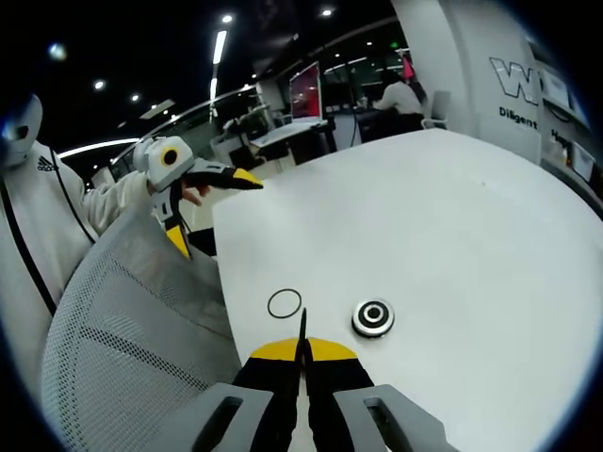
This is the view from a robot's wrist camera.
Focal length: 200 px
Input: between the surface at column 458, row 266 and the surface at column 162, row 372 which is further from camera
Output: The farther one is the surface at column 458, row 266.
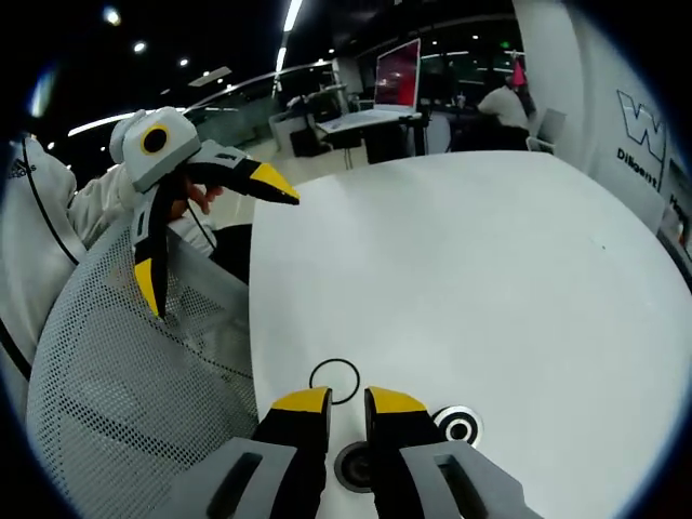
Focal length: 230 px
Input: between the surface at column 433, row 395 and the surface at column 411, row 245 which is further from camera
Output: The farther one is the surface at column 411, row 245.
